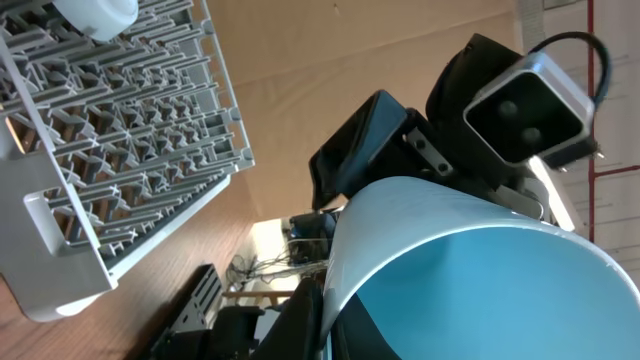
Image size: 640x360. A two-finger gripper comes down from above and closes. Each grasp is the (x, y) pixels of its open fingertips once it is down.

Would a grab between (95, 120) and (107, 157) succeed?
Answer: Yes

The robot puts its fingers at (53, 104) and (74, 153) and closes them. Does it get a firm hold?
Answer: No

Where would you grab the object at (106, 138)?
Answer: [[95, 126], [106, 151]]

